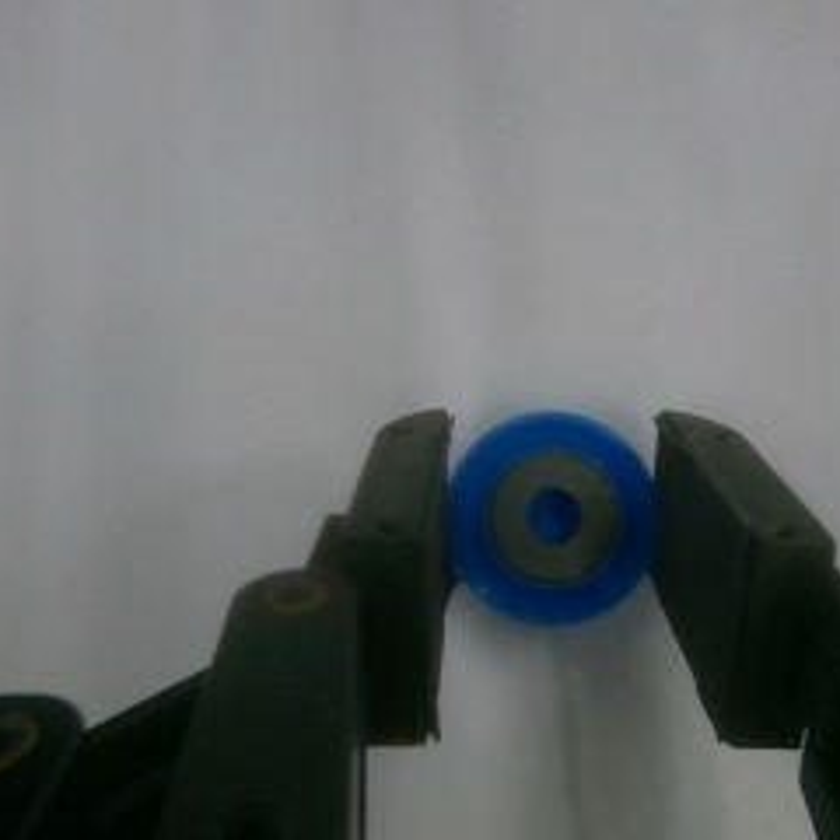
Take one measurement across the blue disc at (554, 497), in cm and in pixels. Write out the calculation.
True size ≈ 2.4 cm
Endpoints: (554, 414), (554, 624)
Size in the image = 624 − 414 = 210 px
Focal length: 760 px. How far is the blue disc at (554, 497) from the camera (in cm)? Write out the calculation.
Distance = focal length × true size / size in the image = 760 × 2.4 / 210 = 8.7 cm
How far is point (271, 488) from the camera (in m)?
0.12
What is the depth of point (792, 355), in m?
0.12
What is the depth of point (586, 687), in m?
0.11
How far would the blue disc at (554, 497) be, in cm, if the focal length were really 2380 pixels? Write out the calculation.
Distance = focal length × true size / size in the image = 2380 × 2.4 / 210 = 27.2 cm
